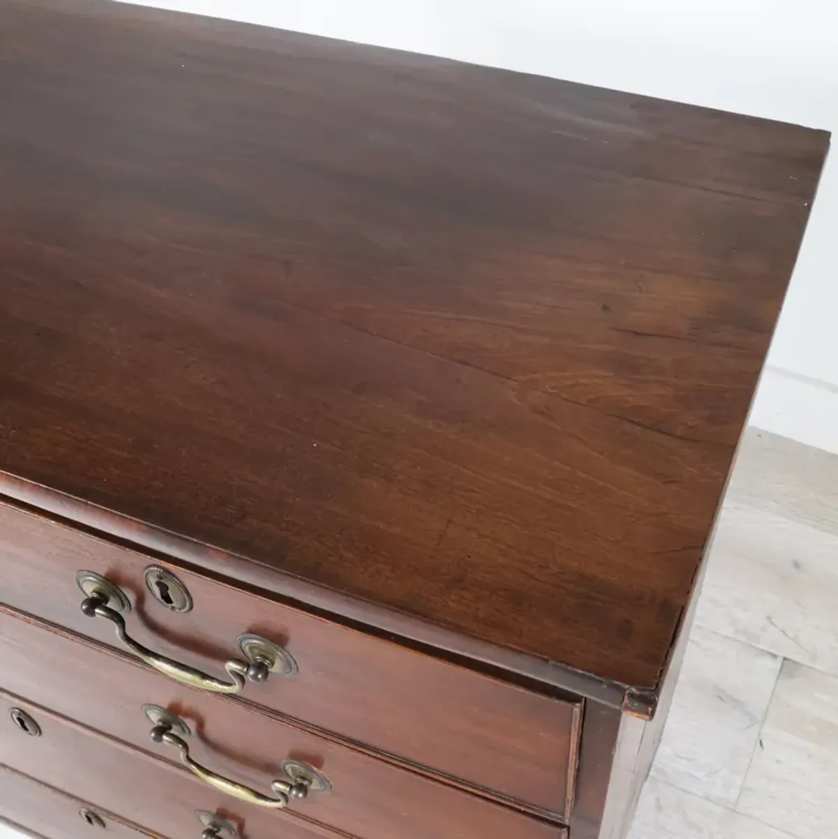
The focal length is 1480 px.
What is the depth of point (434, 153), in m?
0.921
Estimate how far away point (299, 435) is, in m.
0.767
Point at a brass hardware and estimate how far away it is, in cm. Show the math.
Pixel: (177, 670)
Opposite edges: (82, 602), (292, 673)
Apparent size = sqrt((292 - 82)**2 + (673 - 602)**2) = 222 px
Actual size ~ 12.0 cm
Distance from the camera = focal length * actual size / apparent size = 1480 * 12.0 / 222 = 80.0 cm
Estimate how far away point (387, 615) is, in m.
0.710
